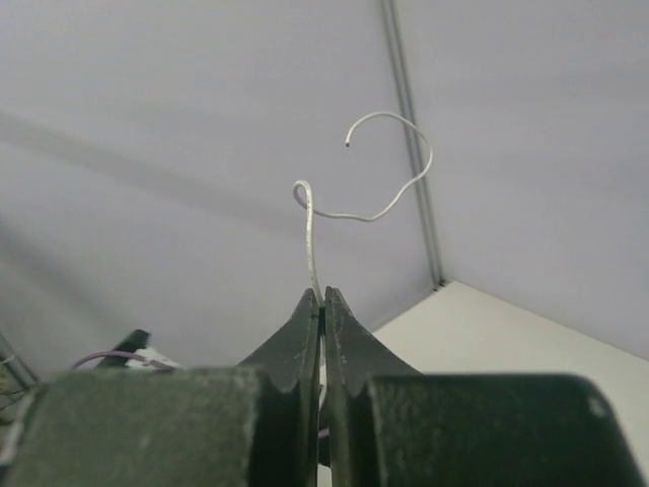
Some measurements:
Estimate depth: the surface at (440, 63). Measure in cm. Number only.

89

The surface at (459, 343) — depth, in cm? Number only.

96

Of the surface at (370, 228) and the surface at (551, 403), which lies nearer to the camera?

surface at (551, 403)

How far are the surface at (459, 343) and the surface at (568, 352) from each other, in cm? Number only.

23

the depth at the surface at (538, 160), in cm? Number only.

79

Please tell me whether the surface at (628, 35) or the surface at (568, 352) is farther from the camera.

surface at (568, 352)

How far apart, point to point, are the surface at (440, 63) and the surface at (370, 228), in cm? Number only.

43

